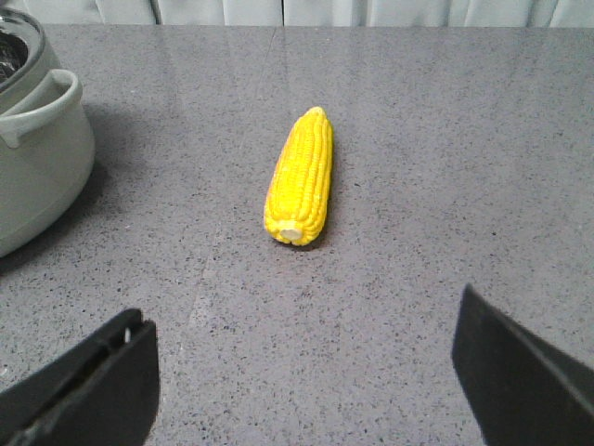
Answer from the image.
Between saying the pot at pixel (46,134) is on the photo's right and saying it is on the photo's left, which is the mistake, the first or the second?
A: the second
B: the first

B

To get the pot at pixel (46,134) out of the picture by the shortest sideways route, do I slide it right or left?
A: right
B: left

B

